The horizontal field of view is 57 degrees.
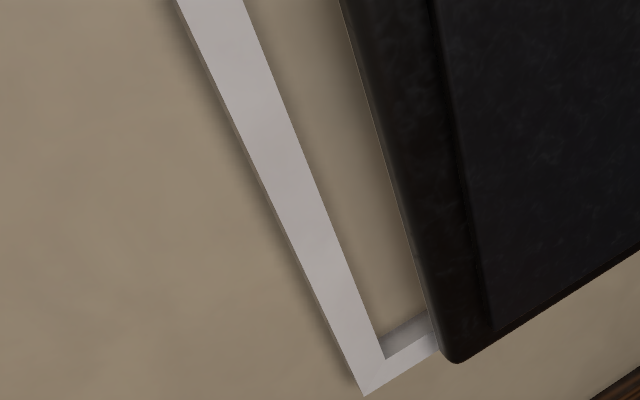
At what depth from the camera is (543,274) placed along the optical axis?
1.24m

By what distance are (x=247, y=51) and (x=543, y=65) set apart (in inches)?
18.28

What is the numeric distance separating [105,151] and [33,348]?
0.38 meters

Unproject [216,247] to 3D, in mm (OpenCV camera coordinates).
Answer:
(-184, 85, 1059)

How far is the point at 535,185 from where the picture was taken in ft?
3.53

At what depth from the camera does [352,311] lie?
1.21 meters

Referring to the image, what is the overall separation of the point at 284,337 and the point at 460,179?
0.51 metres

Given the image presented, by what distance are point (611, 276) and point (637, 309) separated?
27.3 centimetres

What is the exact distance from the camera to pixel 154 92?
0.87 meters

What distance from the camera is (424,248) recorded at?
1.09 meters

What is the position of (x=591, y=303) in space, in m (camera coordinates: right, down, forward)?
(0.793, 0.302, 1.735)

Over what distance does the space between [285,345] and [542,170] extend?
24.76 inches

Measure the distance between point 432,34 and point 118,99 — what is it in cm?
45.8

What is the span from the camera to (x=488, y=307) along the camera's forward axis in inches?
48.18

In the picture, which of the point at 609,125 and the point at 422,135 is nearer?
the point at 422,135

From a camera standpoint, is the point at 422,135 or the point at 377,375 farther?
the point at 377,375

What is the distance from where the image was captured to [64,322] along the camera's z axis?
3.292 feet

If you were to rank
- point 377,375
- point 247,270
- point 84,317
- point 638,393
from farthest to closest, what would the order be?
point 638,393 > point 377,375 > point 247,270 > point 84,317

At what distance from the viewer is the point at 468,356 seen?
4.367 feet

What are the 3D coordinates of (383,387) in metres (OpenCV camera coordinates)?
(0.160, 0.474, 1.501)

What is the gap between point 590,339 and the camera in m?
1.85

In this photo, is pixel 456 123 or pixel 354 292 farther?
pixel 354 292

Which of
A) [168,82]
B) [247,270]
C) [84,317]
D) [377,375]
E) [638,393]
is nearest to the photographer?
[168,82]
